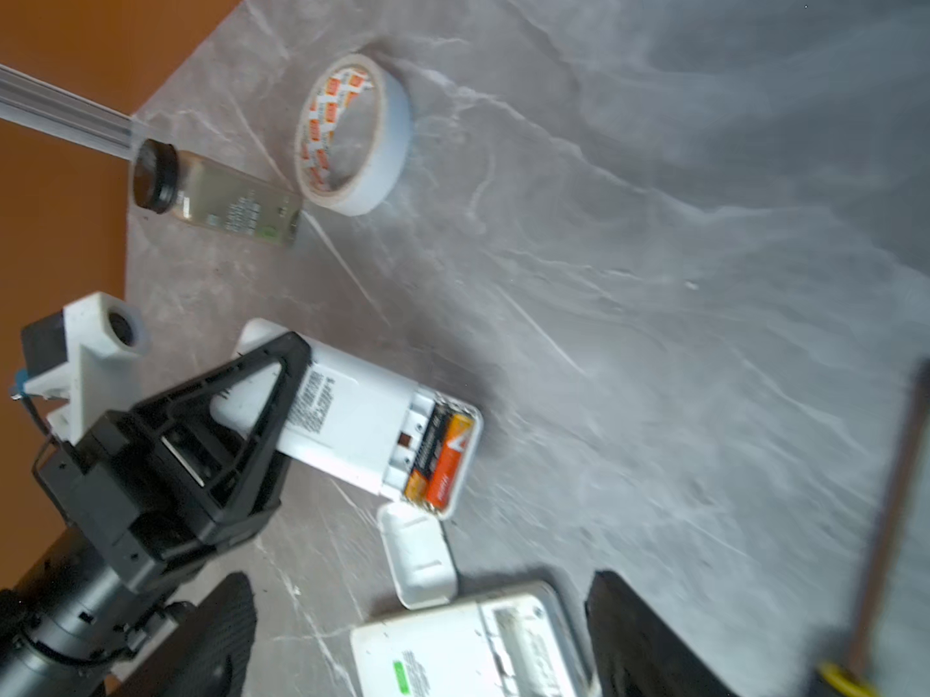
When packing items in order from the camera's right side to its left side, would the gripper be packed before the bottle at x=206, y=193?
yes
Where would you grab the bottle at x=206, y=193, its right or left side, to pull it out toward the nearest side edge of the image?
left
